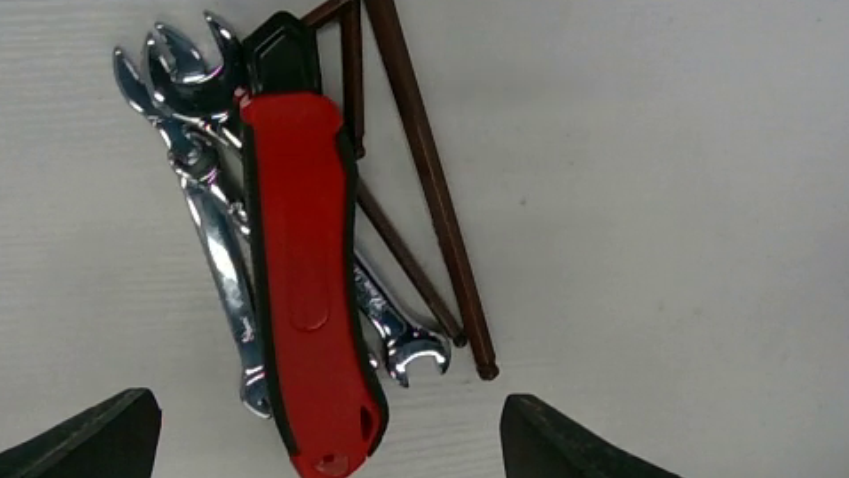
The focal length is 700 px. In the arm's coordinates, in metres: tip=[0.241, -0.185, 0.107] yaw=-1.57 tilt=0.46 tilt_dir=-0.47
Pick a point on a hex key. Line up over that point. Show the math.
Hex key: at (382, 11)
Where the gripper would land: (287, 281)
Gap right in the image ≈ 0.032 m
Gap up in the image ≈ 0.073 m
Image right, in the arm's axes = (cos(yaw), sin(yaw)) = (cos(-1.57), sin(-1.57)) = (0.001, -1.000)
Image up, in the arm's axes = (-sin(yaw), cos(yaw)) = (1.000, 0.001)
Move = gap right × image right + gap up × image up = 0.032 × (0.001, -1.000) + 0.073 × (1.000, 0.001) = (0.073, -0.032) m
New position = tip + move = (0.241, -0.185) + (0.073, -0.032) = (0.314, -0.217) m
Distance to move = √(0.073² + (-0.032)²) = 0.080 m
Already lined up (within 0.02 m)? 0.080 ≥ 0.02, so no
